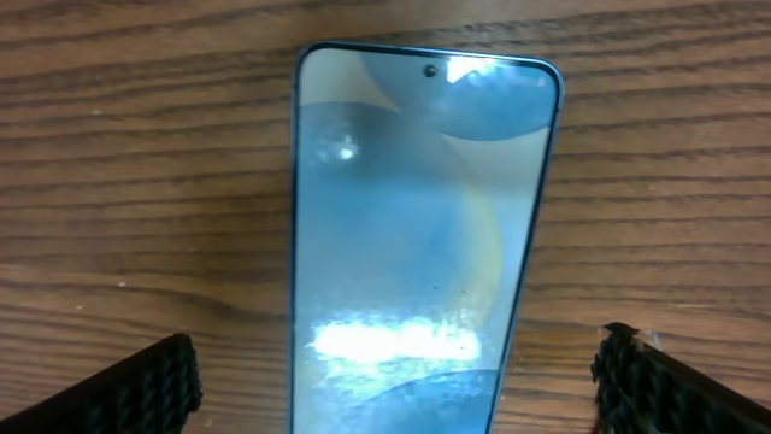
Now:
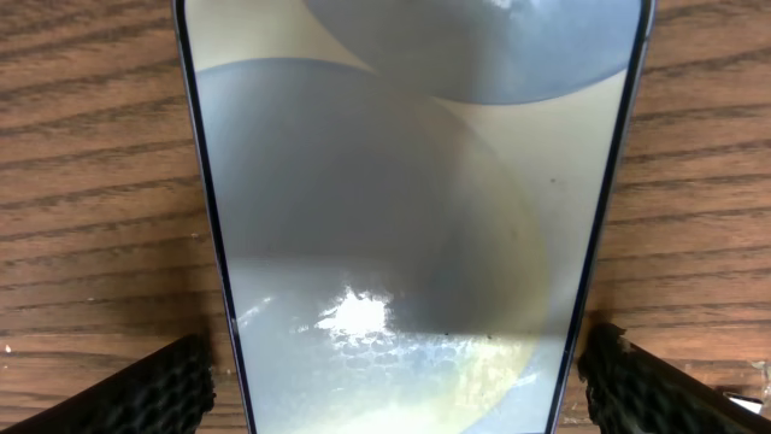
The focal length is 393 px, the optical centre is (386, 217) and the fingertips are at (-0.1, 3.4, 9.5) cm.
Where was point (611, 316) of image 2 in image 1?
[546, 289]
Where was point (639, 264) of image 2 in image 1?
[563, 252]
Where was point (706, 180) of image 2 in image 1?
[604, 198]
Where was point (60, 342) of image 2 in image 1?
[161, 281]
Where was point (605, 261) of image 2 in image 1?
[540, 248]
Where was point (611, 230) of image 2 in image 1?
[545, 228]
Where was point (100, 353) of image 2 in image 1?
[187, 292]
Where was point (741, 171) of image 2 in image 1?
[625, 194]
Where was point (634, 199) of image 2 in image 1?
[559, 207]
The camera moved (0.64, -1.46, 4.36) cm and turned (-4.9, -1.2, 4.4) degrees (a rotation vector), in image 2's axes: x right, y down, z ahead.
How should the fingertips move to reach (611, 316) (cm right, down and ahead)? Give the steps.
Match in image 1: (546, 289)
Lens distortion: small
Without the rotation = (546, 289) rotated by (4.9, 1.2, -4.4) degrees = (558, 243)
Shift in y = 243 − 316 = -73 px
Pixels from centre = 243 − 217 = 26 px
Depth = (focal length × move down − pixels from centre × move ahead) ÷ shift = (393 × (-1.46) − 26 × 4.36) ÷ (-73) = (-573.78 − 113.36) ÷ (-73) = -687.14 ÷ (-73) = 9.4 cm
Right of the camera = (x − centre x) × depth ÷ focal length = (611 − 386) × 9.4 ÷ 393 = 5.4 cm
Down from the camera = (y − centre y) × depth ÷ focal length = (316 − 217) × 9.4 ÷ 393 = 2.4 cm
From the fingertips = (right, down, depth) − fingertips = (5.4, 2.4, 9.4) − (-0.1, 3.4, 9.5) = (5.5, -1.0, -0.1) cm
Between the fingers? no
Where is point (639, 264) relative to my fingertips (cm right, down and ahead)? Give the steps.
Match in image 1: (563, 252)
Lens distortion: small
Without the rotation = (563, 252) rotated by (4.9, 1.2, -4.4) degrees = (573, 204)
Shift in x = 573 − 639 = -66 px
Pixels from centre = 573 − 386 = 187 px
Depth = (focal length × move right − pixels from centre × move ahead) ÷ shift = (393 × 0.64 − 187 × 4.36) ÷ (-66) = (251.52 − 815.32) ÷ (-66) = -563.8 ÷ (-66) = 8.5 cm
Right of the camera = (x − centre x) × depth ÷ focal length = (639 − 386) × 8.5 ÷ 393 = 5.5 cm
Down from the camera = (y − centre y) × depth ÷ focal length = (264 − 217) × 8.5 ÷ 393 = 1.0 cm
From the fingertips = (right, down, depth) − fingertips = (5.5, 1.0, 8.5) − (-0.1, 3.4, 9.5) = (5.6, -2.4, -1.0) cm
Between the fingers? no
